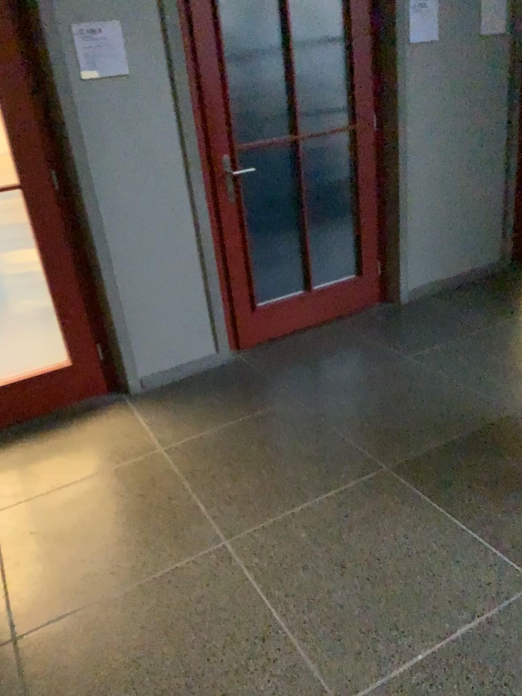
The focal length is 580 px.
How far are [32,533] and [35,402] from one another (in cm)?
93

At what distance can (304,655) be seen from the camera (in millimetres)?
1536

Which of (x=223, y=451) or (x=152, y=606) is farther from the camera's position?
(x=223, y=451)

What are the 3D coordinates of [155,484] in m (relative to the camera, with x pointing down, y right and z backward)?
(0.57, -0.42, -2.31)

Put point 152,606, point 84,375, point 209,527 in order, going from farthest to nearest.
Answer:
1. point 84,375
2. point 209,527
3. point 152,606

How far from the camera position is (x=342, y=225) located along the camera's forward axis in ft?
12.4

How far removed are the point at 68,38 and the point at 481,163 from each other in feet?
8.64

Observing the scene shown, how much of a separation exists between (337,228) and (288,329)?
2.57 feet

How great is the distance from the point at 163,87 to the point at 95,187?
559 millimetres

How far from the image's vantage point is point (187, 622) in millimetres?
1677

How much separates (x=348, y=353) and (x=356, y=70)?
5.11 ft

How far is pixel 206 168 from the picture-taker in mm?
2957

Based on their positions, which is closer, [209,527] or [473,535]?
[473,535]

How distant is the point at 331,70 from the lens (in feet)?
10.5

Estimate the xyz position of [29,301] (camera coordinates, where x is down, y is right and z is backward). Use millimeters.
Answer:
(-184, -1093, -2762)

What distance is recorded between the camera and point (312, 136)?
10.8 ft

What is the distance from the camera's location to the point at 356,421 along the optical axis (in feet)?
8.36

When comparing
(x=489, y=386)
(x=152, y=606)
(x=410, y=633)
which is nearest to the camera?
(x=410, y=633)

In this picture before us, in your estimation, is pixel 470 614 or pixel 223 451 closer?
pixel 470 614

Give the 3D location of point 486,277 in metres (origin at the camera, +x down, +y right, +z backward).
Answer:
(-0.44, 1.58, -4.04)

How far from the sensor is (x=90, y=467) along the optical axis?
2463 mm

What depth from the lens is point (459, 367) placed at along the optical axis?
288cm

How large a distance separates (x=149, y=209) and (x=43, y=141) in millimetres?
550
